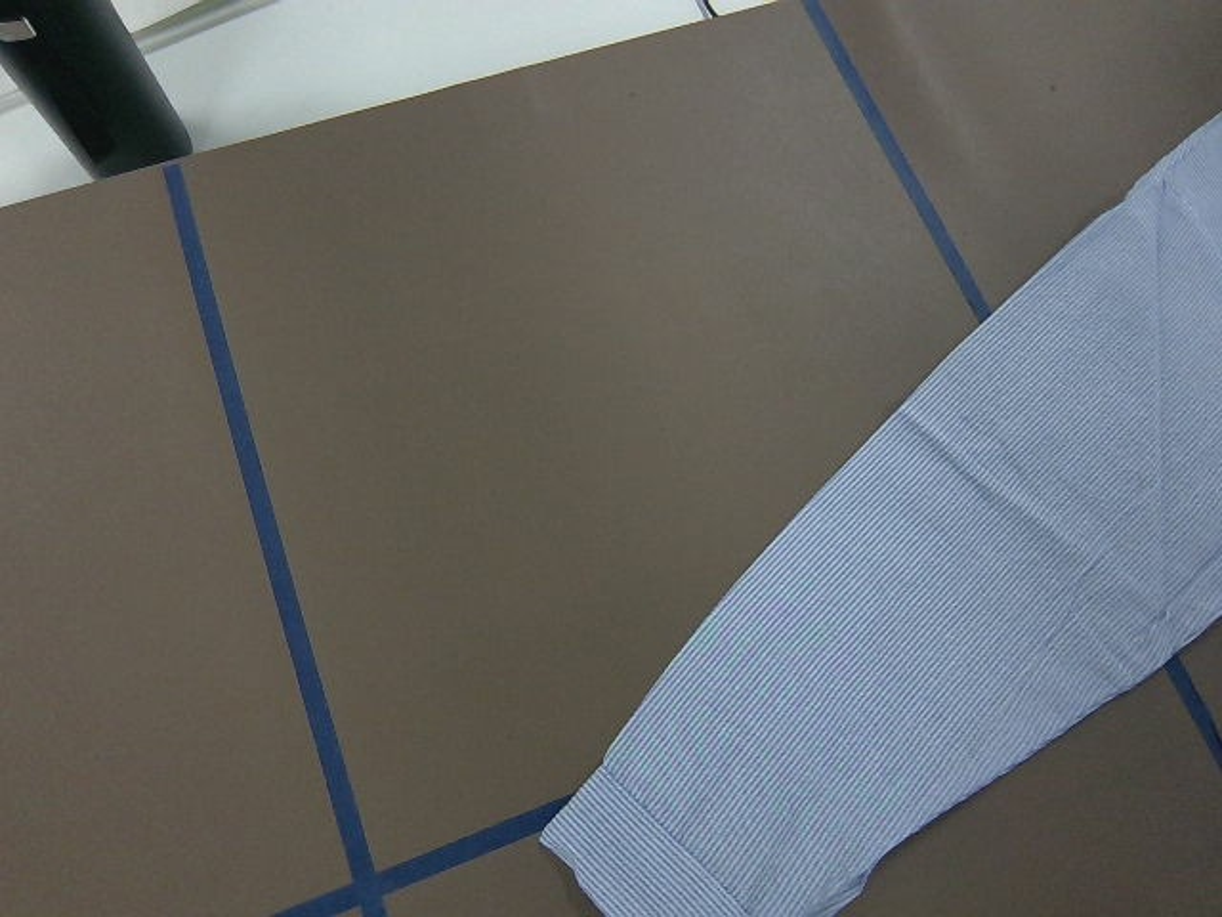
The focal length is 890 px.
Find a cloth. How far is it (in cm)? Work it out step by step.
Position in the image: (1012, 554)
Edges: (857, 455), (1092, 708)
Span in the image = √((1092 - 857)² + (708 - 455)²) = 345 px
True span ≈ 16.7 cm
Distance from the camera = focal length · true span / span in the image = 890 · 16.7 / 345 = 43.1 cm
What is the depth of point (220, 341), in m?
0.467
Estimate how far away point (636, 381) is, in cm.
47.3
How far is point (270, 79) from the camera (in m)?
0.625
